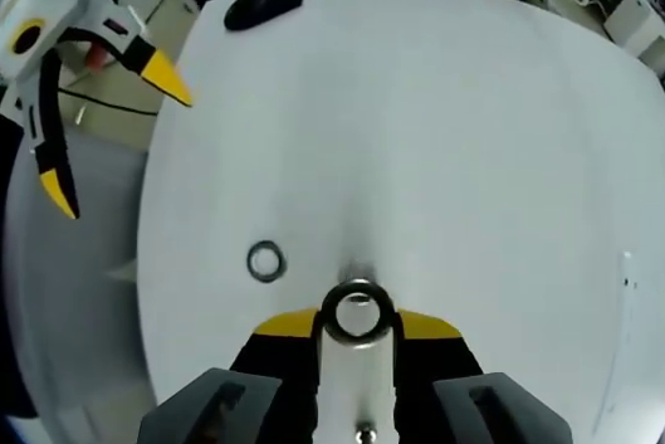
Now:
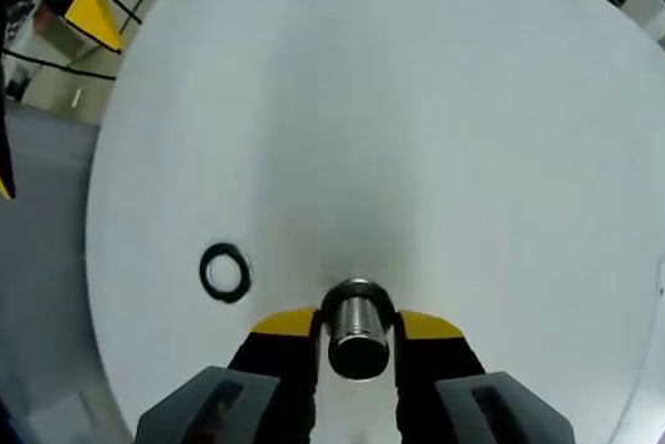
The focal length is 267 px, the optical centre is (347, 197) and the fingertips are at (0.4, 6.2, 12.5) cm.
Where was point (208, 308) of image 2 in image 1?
[249, 288]
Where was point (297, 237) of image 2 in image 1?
[318, 236]
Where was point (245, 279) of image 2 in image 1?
[282, 265]
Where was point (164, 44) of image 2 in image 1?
[199, 85]
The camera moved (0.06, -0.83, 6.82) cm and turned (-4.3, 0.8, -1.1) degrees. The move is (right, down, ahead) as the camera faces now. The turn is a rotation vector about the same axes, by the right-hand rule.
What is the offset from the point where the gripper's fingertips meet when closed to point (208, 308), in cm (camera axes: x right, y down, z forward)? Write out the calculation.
Same point in image 1: (249, 288)
Lens distortion: too large to triangulate
Estimated depth ≈ 13.3 cm
Right of the camera ≈ -8.3 cm
Down from the camera ≈ 6.6 cm
Offset = (right, down, depth) − fingertips = (-8.3, 6.6, 13.3) − (0.4, 6.2, 12.5) = (-8.7, 0.4, 0.8) cm
If I closed now, would that point be between the fingertips? no
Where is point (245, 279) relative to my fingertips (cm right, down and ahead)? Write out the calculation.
Same point in image 1: (282, 265)
Lens distortion: too large to triangulate
Estimated depth ≈ 13.6 cm
Right of the camera ≈ -5.6 cm
Down from the camera ≈ 4.6 cm
Offset = (right, down, depth) − fingertips = (-5.6, 4.6, 13.6) − (0.4, 6.2, 12.5) = (-6.0, -1.6, 1.1) cm
If I closed now, would that point be between the fingertips? no
